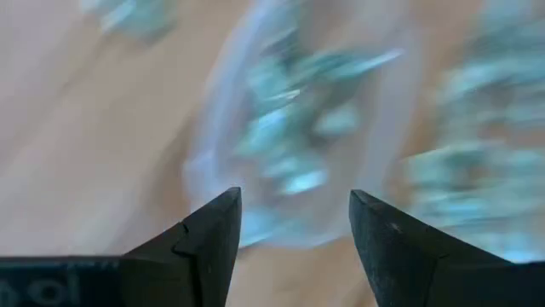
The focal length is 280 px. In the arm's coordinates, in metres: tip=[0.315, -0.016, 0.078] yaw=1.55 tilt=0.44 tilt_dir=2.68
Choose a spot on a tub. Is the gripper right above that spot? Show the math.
Tub: pixel (298, 128)
Spot straight below the gripper: (266, 189)
Gap right in the image ≈ 0.023 m
Gap up in the image ≈ 0.042 m
Image right, in the arm's axes = (cos(yaw), sin(yaw)) = (cos(1.55), sin(1.55)) = (0.021, 1.000)
Image up, in the arm's axes = (-sin(yaw), cos(yaw)) = (-1.000, 0.021)
Move = gap right × image right + gap up × image up = 0.023 × (0.021, 1.000) + 0.042 × (-1.000, 0.021) = (-0.042, 0.024) m
New position = tip + move = (0.315, -0.016) + (-0.042, 0.024) = (0.273, 0.008) m
Distance to move = √((-0.042)² + 0.024²) = 0.048 m
Lined up (within 0.02 m)? 0.048 ≥ 0.02, so no
